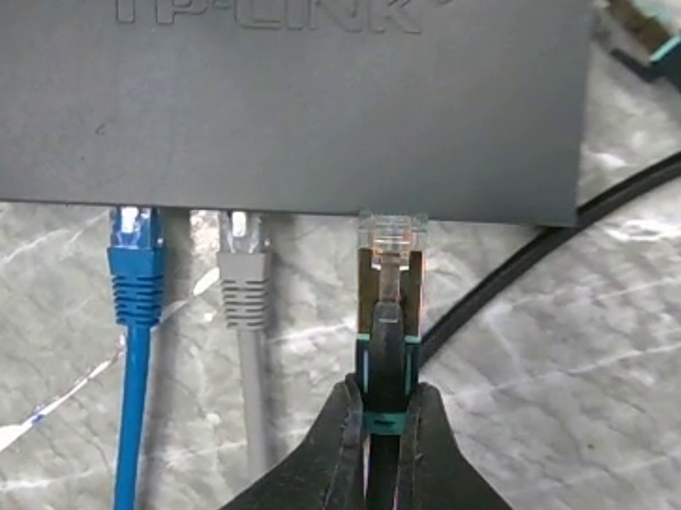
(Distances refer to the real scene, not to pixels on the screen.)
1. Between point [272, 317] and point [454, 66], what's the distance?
~3.5 in
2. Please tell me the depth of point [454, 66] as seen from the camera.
~7.0 in
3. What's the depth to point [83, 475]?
~9.2 in
